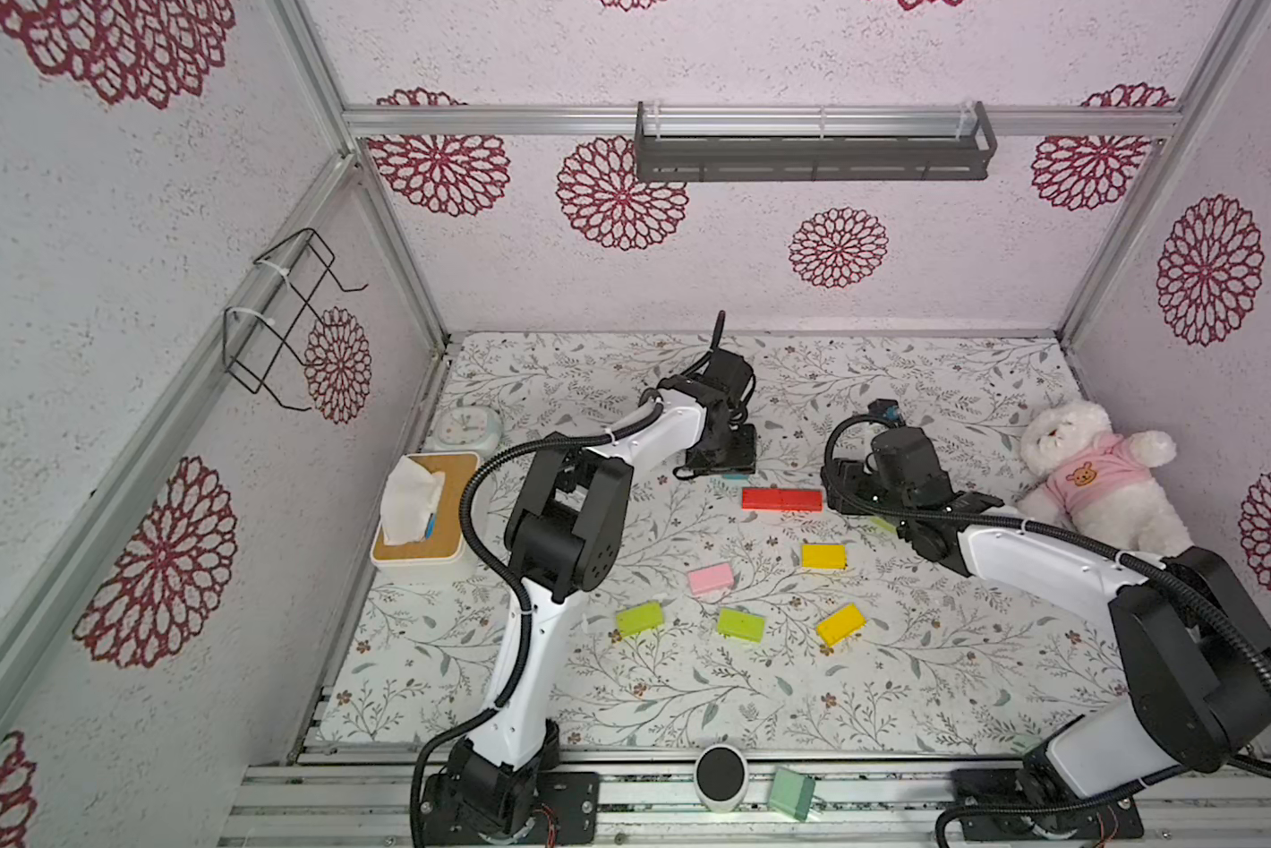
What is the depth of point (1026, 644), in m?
0.883
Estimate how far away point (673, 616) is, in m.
0.903
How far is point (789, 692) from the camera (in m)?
0.840
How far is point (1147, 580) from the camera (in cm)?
48.7
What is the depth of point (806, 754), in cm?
81.0
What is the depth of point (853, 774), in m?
0.785
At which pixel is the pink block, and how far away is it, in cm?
(720, 576), 93.3 cm
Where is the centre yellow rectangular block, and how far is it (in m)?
(813, 555), 0.965 m
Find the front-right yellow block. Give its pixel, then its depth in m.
(841, 623), 0.892 m
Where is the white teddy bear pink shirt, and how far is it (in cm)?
(1095, 481), 92.9 cm
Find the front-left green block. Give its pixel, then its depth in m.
(650, 615), 0.904 m
